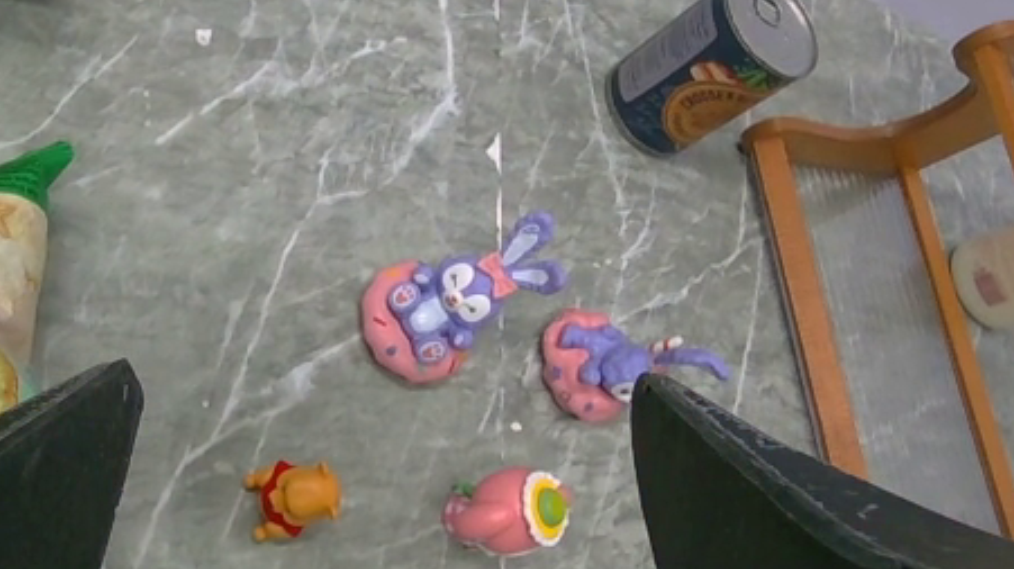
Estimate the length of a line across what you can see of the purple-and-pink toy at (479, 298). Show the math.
Physical size ~ 9.8 cm
Opposite edges: (367, 341), (561, 268)
Size in pixels = sqrt((561 - 367)**2 + (341 - 268)**2) = 207 px
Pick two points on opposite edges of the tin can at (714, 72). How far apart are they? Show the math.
Physical size ~ 6.7 cm
Opposite edges: (681, 16), (739, 113)
Size in pixels = sqrt((739 - 681)**2 + (113 - 16)**2) = 113 px
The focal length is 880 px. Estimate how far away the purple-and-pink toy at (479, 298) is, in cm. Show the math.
Depth = focal length * physical size / size in pixels = 880 * 9.8 / 207 = 41.7 cm
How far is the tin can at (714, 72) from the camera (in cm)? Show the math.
Depth = focal length * physical size / size in pixels = 880 * 6.7 / 113 = 52.2 cm
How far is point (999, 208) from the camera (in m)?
0.79
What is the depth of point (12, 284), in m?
0.29
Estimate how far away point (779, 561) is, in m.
0.09
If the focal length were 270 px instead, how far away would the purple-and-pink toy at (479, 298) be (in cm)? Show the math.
Depth = focal length * physical size / size in pixels = 270 * 9.8 / 207 = 12.8 cm
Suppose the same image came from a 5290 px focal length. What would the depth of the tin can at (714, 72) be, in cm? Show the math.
Depth = focal length * physical size / size in pixels = 5290 * 6.7 / 113 = 313.7 cm
